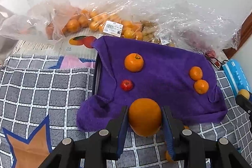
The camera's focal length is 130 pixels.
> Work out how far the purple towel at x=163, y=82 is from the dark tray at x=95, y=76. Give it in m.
It's about 0.159 meters.
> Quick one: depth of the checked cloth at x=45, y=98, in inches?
Close to 7.3 inches.
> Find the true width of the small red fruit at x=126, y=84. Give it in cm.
The small red fruit at x=126, y=84: about 2.4 centimeters.
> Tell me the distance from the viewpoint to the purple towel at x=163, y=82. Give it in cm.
30.1 centimeters.
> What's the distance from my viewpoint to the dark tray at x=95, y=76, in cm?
Estimated at 22.8 centimeters.
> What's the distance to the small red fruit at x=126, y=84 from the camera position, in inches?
Maybe 9.7 inches.
